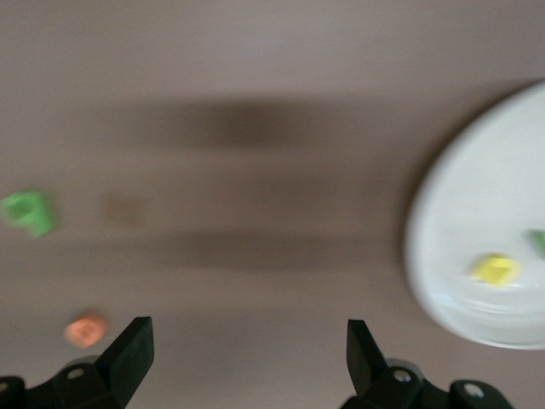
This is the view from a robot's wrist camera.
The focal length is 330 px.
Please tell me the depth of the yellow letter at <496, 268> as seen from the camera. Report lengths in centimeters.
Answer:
That's 24.2 cm.
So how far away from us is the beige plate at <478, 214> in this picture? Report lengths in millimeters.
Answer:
It's 231 mm away.
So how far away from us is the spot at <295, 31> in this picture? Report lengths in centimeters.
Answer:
It's 19.6 cm away.
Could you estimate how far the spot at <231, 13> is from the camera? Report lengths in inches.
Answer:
7.6 in.
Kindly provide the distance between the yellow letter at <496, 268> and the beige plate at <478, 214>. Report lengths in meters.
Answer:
Looks like 0.047 m.
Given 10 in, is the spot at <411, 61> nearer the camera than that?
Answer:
Yep.
